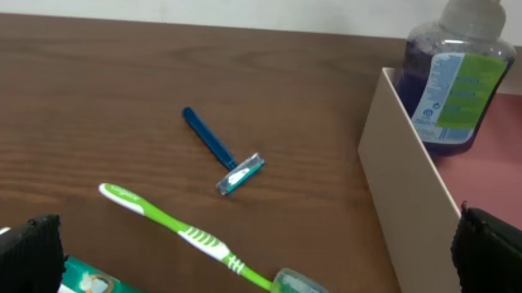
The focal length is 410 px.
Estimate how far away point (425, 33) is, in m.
0.308
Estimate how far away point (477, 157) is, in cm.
39.3
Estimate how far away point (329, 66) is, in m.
0.543
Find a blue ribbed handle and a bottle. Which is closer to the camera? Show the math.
Blue ribbed handle: at (195, 123), depth: about 39.1 cm
Bottle: at (459, 57), depth: about 29.2 cm
Compare the depths: 29.2 < 39.1
Closer to the camera: bottle
